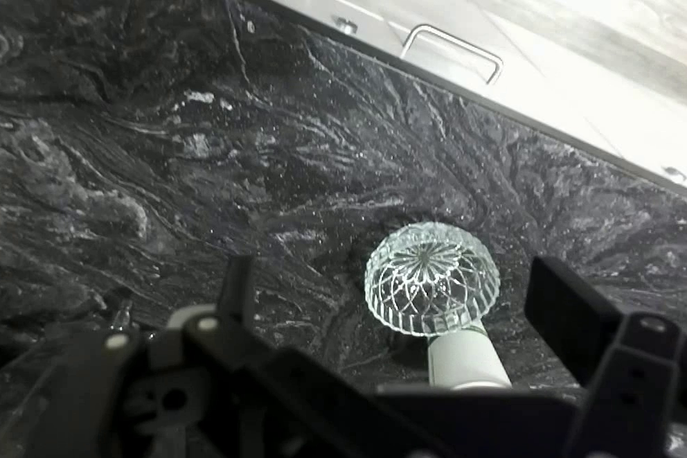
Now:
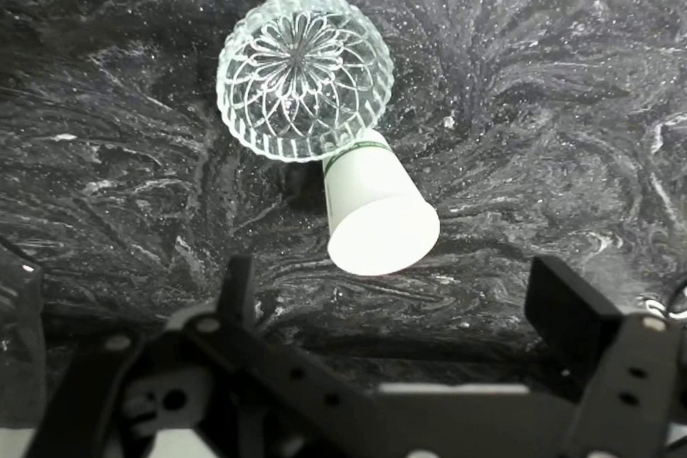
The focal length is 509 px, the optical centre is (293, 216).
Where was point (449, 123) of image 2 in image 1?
hidden
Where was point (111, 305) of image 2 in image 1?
hidden
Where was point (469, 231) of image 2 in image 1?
hidden
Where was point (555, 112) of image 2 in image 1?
hidden
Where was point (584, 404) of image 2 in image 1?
on the gripper
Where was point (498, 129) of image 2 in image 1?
hidden
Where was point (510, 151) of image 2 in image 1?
hidden
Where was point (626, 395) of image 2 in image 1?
on the gripper
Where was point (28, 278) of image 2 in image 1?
hidden
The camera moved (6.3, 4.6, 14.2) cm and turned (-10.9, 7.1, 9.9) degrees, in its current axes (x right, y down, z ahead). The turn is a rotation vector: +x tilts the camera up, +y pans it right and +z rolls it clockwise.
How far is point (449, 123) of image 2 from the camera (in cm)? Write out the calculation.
Same point in image 1: hidden, so can't triangulate
Estimated depth ≈ 47.2 cm
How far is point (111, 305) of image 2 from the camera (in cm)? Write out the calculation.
Same point in image 1: hidden, so can't triangulate
Estimated depth ≈ 59.2 cm
